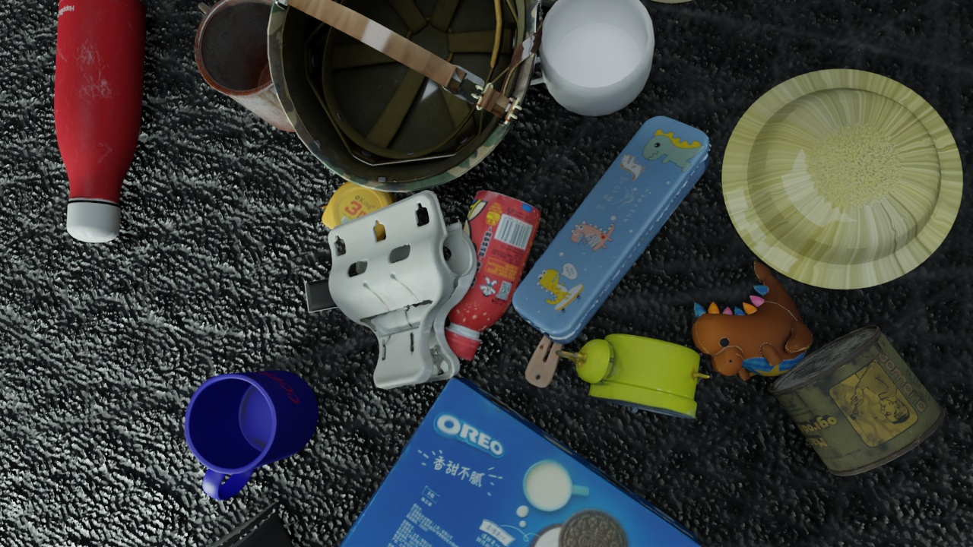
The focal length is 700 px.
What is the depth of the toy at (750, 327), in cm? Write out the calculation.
Edge pixels: (754, 262), (812, 343)
True size ~ 7.8 cm
Apparent size = sqrt((812 - 754)**2 + (343 - 262)**2) = 100 px
Depth = focal length * true size / apparent size = 700 * 7.8 / 100 = 54.6 cm
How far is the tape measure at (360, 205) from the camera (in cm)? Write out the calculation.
Edge pixels: (322, 222), (390, 193)
True size ~ 6.6 cm
Apparent size = sqrt((390 - 322)**2 + (222 - 193)**2) = 74 px
Depth = focal length * true size / apparent size = 700 * 6.6 / 74 = 62.4 cm
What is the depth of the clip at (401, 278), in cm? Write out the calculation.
Edge pixels: (407, 197), (406, 386)
True size ~ 15.3 cm
Apparent size = sqrt((407 - 406)**2 + (386 - 197)**2) = 189 px
Depth = focal length * true size / apparent size = 700 * 15.3 / 189 = 56.7 cm
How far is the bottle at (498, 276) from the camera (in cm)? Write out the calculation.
Edge pixels: (511, 197), (457, 357)
True size ~ 14.2 cm
Apparent size = sqrt((511 - 457)**2 + (357 - 197)**2) = 169 px
Depth = focal length * true size / apparent size = 700 * 14.2 / 169 = 58.8 cm
